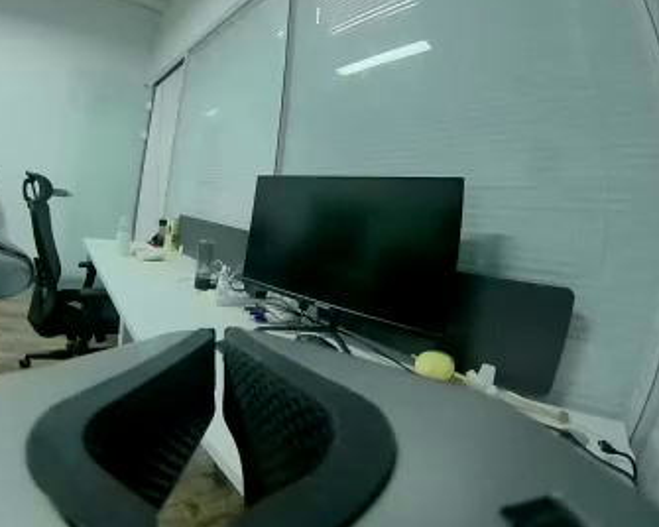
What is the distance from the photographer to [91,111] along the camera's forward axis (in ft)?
6.456

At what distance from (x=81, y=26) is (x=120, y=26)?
1.479ft

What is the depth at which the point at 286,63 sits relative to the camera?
115.6 centimetres

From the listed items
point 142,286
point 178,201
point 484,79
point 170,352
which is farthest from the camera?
point 178,201

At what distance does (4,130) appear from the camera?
138.2cm

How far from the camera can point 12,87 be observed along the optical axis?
4.305ft

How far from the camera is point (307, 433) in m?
0.081

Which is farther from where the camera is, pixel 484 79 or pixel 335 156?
pixel 335 156

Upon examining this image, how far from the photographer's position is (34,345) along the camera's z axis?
1.369 meters

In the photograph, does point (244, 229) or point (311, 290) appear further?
point (244, 229)

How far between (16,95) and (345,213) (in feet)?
10.147

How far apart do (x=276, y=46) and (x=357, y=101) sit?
0.656m

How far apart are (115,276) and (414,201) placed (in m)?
1.090

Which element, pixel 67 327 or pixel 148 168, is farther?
pixel 148 168

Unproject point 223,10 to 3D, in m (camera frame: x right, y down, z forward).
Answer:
(-0.631, -1.769, 1.511)

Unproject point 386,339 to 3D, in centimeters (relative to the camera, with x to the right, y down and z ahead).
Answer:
(16.1, 21.0, 88.0)

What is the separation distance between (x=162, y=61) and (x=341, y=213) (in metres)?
2.744

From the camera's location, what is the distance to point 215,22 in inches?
60.20

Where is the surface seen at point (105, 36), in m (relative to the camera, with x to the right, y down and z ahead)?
(-2.180, -2.308, 1.843)

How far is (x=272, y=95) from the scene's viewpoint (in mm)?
1242

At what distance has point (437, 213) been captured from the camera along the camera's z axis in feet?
2.387

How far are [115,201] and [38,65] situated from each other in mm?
1623

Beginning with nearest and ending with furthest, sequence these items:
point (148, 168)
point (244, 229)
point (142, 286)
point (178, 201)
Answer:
1. point (142, 286)
2. point (244, 229)
3. point (178, 201)
4. point (148, 168)
